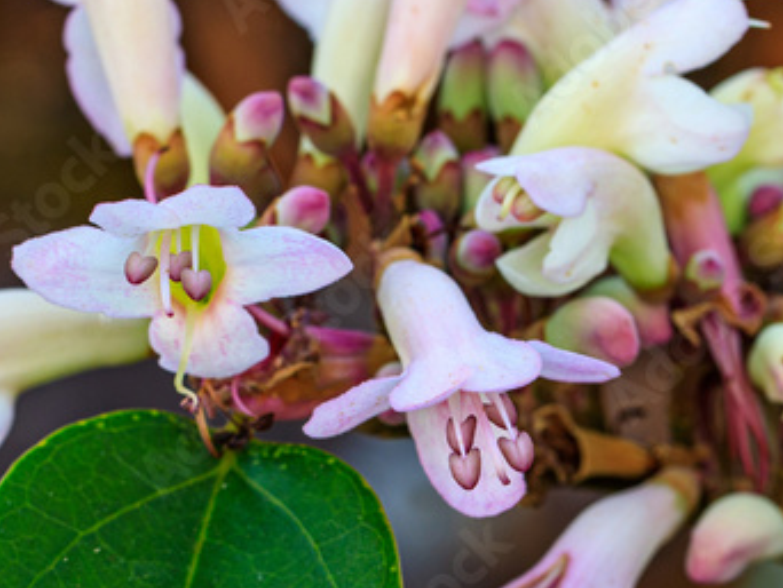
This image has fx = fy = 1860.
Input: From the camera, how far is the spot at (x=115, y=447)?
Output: approx. 15.7 centimetres
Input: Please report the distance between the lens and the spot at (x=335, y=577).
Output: approx. 15.0 centimetres
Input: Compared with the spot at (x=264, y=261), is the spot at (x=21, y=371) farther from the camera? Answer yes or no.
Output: yes
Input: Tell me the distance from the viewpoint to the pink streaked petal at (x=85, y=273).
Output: approx. 13.9 centimetres
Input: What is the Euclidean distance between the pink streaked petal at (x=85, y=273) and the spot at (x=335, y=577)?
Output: approx. 3.2 centimetres
